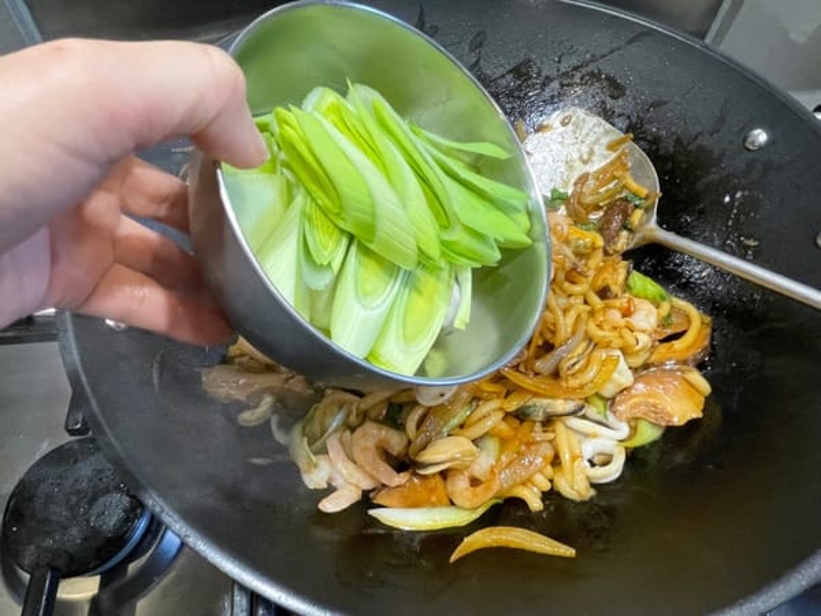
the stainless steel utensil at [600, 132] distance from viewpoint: 25.7 inches
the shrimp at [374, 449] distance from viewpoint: 22.0 inches
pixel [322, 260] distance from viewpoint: 18.6 inches
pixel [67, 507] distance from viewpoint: 20.5 inches
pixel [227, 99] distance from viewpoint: 15.7 inches
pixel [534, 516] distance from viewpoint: 21.8 inches
